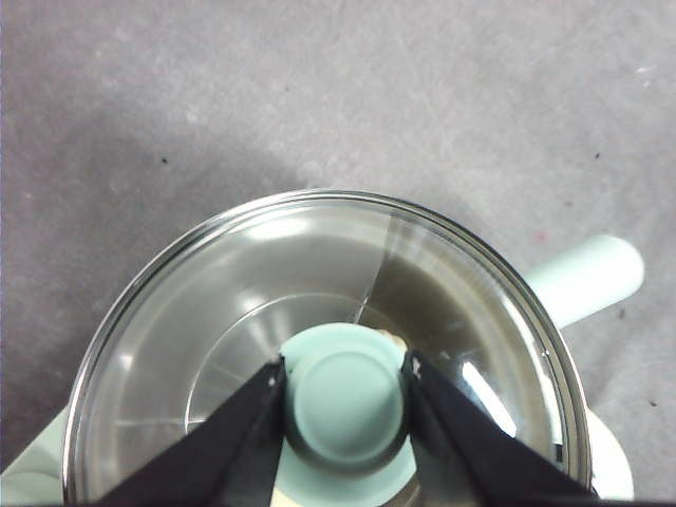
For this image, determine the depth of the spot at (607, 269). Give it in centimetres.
about 21.6 cm
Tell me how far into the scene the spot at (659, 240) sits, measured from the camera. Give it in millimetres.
about 366 mm
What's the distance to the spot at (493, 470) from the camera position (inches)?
about 2.9 in
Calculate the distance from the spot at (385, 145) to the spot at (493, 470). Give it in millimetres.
about 306 mm
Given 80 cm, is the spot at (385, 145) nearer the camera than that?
yep
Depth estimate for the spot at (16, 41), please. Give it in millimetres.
about 341 mm
